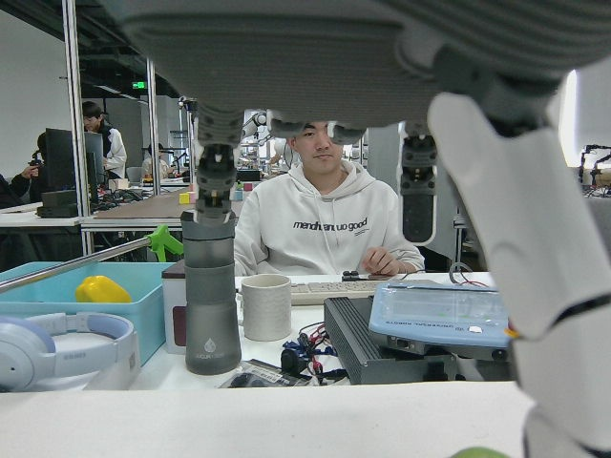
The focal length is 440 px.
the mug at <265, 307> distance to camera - 71.8 centimetres
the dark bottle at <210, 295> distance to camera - 60.6 centimetres
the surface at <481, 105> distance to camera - 7.5 centimetres
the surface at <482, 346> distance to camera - 49.6 centimetres
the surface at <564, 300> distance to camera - 7.2 centimetres
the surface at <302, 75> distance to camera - 8.9 centimetres
